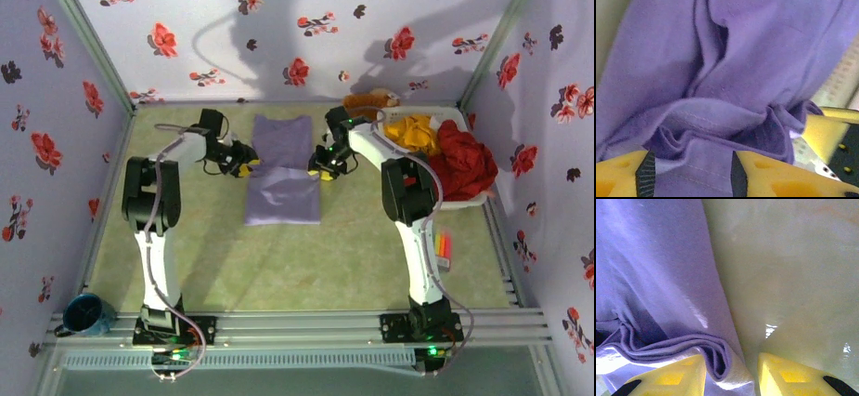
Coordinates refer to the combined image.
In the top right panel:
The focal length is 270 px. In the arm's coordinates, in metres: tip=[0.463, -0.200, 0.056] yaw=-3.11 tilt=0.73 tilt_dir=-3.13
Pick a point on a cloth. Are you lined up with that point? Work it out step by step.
Cloth: at (757, 2)
Where the gripper would land if it went straight down: (650, 110)
Error right in the picture ≈ 0.070 m
Error up in the picture ≈ 0.032 m
Picture right, in the arm's axes = (cos(yaw), sin(yaw)) = (cos(-3.11), sin(-3.11)) = (-1.000, -0.032)
Picture up, in the arm's axes = (-sin(yaw), cos(yaw)) = (0.032, -1.000)
Move = error right × picture right + error up × picture up = 0.070 × (-1.000, -0.032) + 0.032 × (0.032, -1.000) = (-0.069, -0.034) m
Goal = tip + move = (0.463, -0.200) + (-0.069, -0.034) = (0.394, -0.234) m
Distance to move = √((-0.069)² + (-0.034)²) = 0.077 m
Lined up (within 0.02 m)? 0.077 ≥ 0.02, so no
